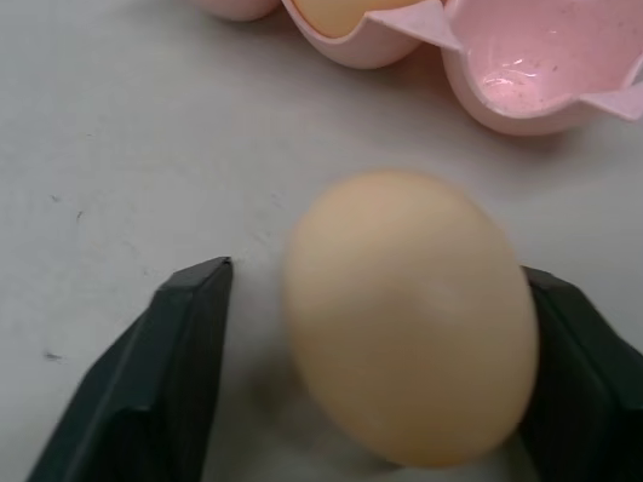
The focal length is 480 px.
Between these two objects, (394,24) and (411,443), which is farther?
(394,24)

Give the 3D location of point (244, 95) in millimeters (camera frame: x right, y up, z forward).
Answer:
(-21, 39, 127)

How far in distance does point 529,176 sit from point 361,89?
1.90 inches

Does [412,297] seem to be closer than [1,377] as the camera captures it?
Yes

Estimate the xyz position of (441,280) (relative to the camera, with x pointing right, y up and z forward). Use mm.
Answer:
(16, -5, 64)

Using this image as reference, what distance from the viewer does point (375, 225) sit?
0.225 ft

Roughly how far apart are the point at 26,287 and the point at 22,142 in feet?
0.142

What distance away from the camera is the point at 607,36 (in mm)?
112

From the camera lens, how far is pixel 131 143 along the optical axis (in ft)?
0.388

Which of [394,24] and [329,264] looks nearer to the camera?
[329,264]

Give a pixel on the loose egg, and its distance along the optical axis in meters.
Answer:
[406,320], 0.062 meters

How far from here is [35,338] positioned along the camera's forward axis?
0.090 metres

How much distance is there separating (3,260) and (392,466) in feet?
0.295

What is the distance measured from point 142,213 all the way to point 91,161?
0.022 metres

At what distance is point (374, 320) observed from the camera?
0.062 meters

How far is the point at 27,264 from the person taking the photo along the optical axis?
100 millimetres

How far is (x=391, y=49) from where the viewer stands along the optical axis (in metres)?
0.110

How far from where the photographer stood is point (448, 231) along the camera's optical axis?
6.7 centimetres
